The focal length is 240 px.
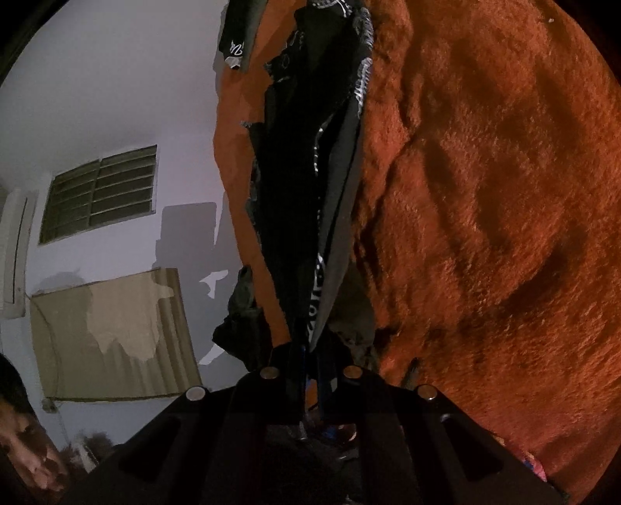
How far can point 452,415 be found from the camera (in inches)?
2.17

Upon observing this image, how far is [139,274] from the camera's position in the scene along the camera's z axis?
920 mm

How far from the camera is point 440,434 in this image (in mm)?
49
